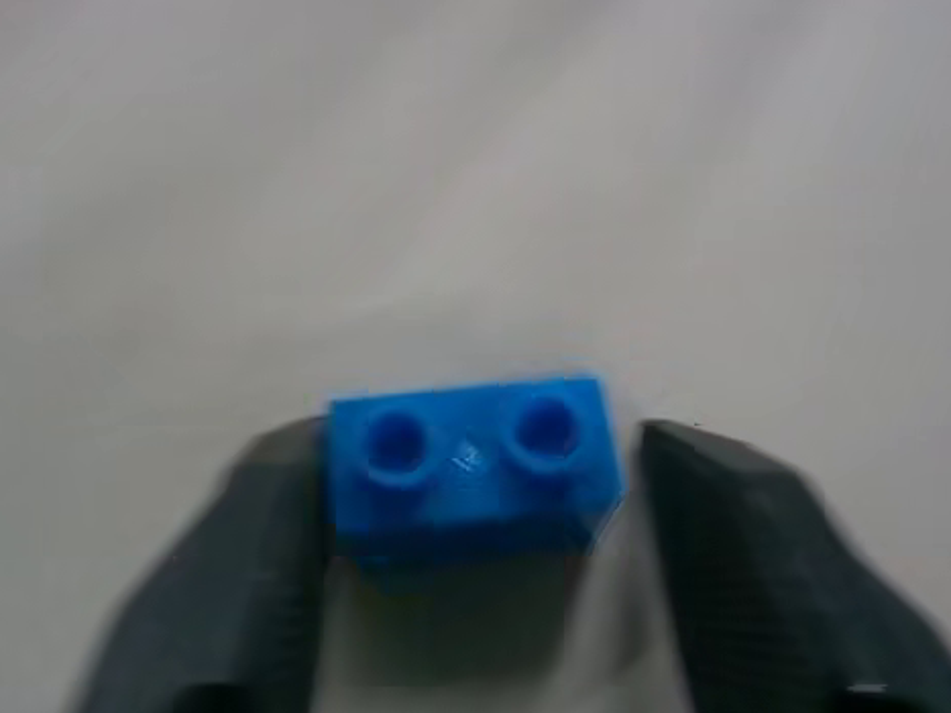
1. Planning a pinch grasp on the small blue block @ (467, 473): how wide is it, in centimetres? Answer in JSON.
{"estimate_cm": 2.1}
